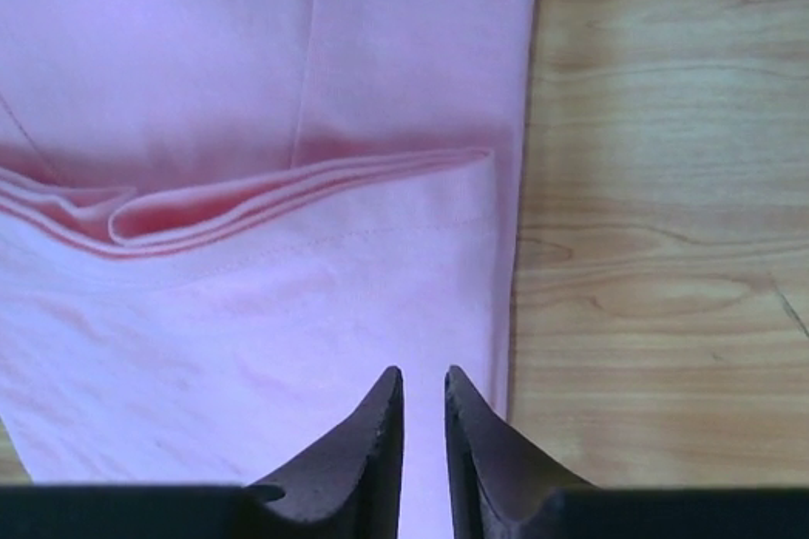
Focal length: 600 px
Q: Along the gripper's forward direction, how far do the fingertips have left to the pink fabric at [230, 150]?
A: 6.7 cm or so.
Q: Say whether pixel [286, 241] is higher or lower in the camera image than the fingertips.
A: Pixel [286, 241] is higher in the camera image.
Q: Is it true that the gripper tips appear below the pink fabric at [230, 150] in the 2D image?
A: Yes.
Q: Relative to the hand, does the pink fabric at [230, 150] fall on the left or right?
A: Confirmed: left.
